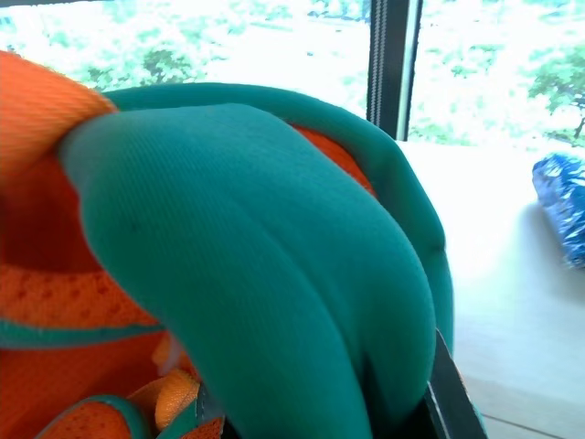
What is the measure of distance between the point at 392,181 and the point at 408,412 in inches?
2.36

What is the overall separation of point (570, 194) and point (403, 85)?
445 millimetres

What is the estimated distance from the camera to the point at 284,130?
0.070 metres

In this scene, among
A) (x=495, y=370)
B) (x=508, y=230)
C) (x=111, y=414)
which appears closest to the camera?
(x=111, y=414)

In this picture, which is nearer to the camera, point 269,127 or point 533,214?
point 269,127

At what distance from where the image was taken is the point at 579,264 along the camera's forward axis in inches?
11.81

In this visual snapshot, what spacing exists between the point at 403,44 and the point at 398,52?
16 millimetres

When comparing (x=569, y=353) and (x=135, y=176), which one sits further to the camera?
(x=569, y=353)

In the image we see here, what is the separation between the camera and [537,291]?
28.8 centimetres

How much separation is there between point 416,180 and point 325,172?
4.7 centimetres

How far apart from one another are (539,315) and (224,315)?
11.74 inches

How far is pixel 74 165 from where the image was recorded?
6.3cm

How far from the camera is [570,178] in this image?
340 millimetres

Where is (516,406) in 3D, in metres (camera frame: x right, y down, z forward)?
(0.141, 0.115, 0.220)

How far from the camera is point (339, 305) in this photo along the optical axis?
5.7 cm

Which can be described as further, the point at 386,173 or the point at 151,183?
the point at 386,173

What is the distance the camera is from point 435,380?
6.0 centimetres

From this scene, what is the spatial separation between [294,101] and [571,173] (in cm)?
37.2

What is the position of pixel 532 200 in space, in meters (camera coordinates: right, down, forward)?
(0.268, -0.022, 0.391)

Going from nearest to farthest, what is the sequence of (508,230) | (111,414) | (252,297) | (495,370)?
(252,297) → (111,414) → (495,370) → (508,230)

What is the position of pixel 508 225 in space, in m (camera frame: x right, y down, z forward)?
(0.223, 0.005, 0.361)

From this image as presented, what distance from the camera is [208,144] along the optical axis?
6.1 centimetres

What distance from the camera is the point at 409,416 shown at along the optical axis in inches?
2.34
